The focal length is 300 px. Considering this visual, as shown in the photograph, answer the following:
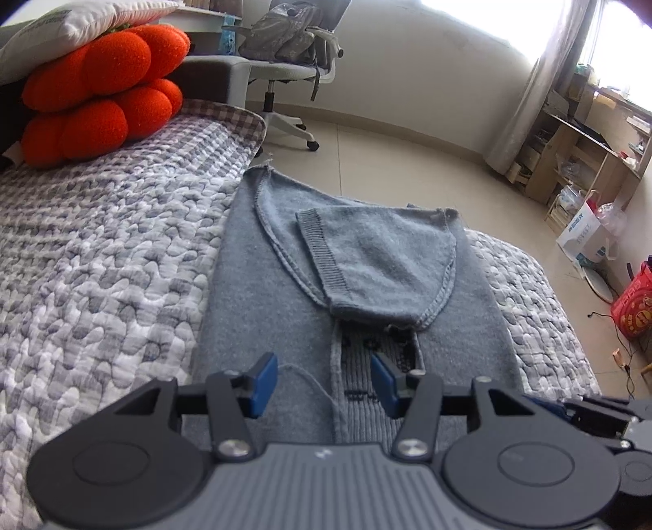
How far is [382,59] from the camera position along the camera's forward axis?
1675mm

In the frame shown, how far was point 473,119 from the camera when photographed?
1898 mm

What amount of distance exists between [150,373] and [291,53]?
5.022ft

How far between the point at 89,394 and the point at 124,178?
31.2 centimetres

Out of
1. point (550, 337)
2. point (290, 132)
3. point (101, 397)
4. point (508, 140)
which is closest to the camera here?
point (101, 397)

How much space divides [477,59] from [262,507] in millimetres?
2551

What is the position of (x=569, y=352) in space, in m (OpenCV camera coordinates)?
(0.281, 0.074, 0.259)

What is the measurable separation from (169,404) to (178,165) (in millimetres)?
470

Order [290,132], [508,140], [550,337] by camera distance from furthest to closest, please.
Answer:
[508,140] → [290,132] → [550,337]

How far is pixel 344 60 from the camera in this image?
67.18 inches

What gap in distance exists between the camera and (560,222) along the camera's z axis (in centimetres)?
152.4

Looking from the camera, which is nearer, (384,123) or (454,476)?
(454,476)

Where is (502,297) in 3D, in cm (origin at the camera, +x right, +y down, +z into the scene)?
(19.6, 1.1, 29.2)

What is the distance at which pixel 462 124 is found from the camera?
194.7cm

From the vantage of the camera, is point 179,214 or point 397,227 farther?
point 397,227

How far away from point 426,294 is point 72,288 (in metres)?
0.307

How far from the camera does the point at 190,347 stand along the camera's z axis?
19.4 centimetres

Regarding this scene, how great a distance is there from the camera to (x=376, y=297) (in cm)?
23.4

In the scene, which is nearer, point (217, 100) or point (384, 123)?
point (217, 100)

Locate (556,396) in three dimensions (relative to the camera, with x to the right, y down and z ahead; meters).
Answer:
(0.220, 0.102, 0.211)

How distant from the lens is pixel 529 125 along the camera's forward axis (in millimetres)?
1638

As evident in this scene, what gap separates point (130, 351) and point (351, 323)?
16.2cm

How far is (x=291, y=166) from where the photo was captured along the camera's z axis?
1350mm
